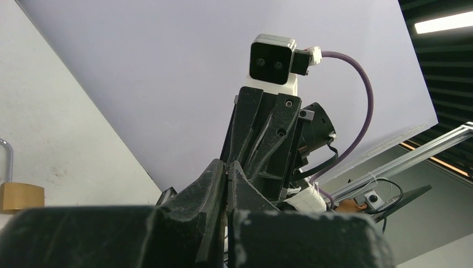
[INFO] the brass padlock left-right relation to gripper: left
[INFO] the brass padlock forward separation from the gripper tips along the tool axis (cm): 8
